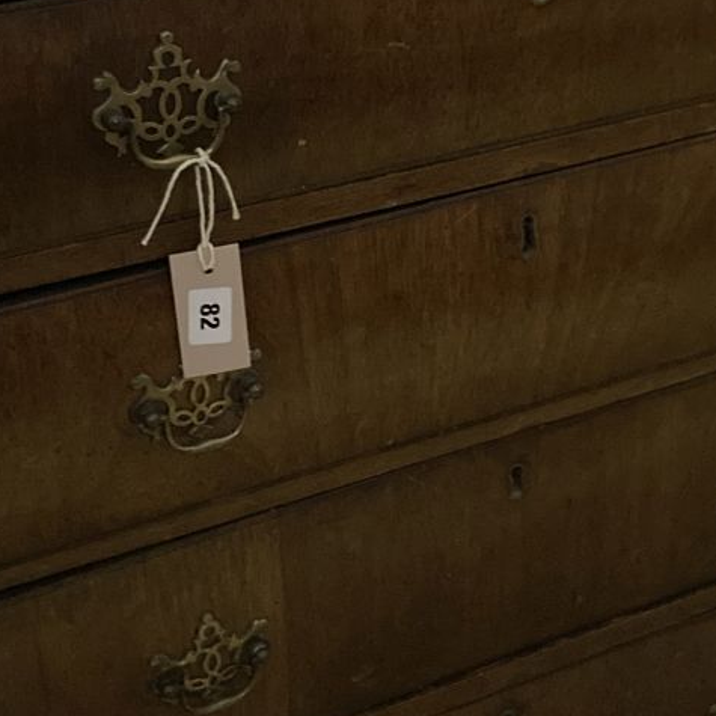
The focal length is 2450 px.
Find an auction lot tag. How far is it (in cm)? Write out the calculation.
Location: (211, 312)
Endpoints: (214, 244), (214, 374)
Size in the image = 374 − 244 = 130 px
True size ≈ 8.1 cm
Depth = focal length × true size / size in the image = 2450 × 8.1 / 130 = 152.7 cm
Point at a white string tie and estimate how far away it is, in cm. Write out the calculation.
Location: (201, 196)
Endpoints: (199, 266), (202, 148)
Size in the image = √((202 − 199)² + (266 − 148)²) = 118 px
True size ≈ 7.1 cm
Depth = focal length × true size / size in the image = 2450 × 7.1 / 118 = 147.4 cm
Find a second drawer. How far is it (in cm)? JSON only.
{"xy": [419, 324], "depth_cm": 160.5}
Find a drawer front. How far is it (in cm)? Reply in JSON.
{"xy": [395, 53], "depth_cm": 150.4}
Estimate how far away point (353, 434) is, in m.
1.623
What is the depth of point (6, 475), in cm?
150.0
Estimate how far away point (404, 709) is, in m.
1.763
